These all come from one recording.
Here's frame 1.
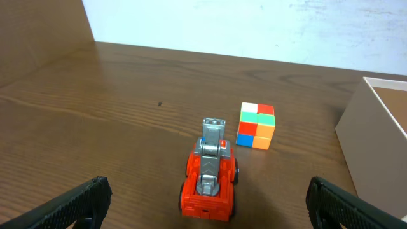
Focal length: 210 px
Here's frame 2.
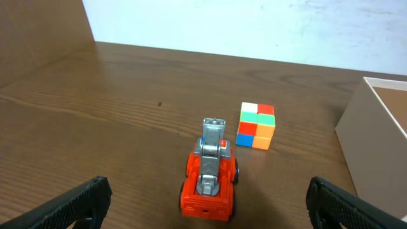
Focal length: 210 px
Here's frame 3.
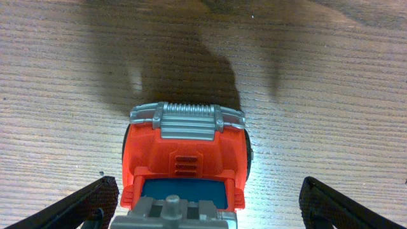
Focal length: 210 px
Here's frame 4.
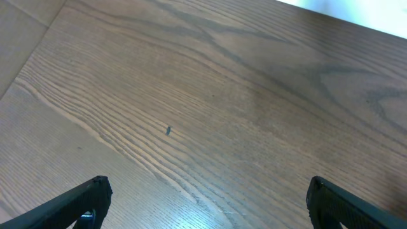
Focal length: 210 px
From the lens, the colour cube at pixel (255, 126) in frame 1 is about 29.4 cm away.
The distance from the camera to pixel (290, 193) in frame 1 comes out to 25.9 cm.
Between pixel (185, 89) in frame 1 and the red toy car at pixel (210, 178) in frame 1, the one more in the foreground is the red toy car at pixel (210, 178) in frame 1.
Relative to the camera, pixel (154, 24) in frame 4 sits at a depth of 39.5 cm.
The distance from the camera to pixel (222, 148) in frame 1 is 22.4 cm.
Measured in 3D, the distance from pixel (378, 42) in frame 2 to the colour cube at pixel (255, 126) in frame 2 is 44.4 cm.
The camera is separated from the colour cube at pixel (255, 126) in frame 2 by 29.4 cm.
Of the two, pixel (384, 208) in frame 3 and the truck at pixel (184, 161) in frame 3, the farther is pixel (384, 208) in frame 3.
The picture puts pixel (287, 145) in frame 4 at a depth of 29.9 cm.
